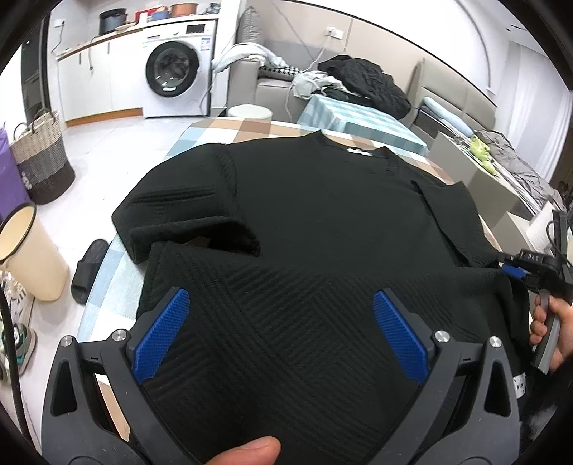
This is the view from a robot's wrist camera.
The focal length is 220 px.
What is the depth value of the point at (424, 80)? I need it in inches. 83.4
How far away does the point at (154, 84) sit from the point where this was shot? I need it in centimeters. 168.0
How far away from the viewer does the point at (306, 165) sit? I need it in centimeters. 41.2
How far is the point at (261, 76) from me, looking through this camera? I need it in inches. 63.8
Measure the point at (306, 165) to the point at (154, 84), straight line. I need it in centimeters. 230.4
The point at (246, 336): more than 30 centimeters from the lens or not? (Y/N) N
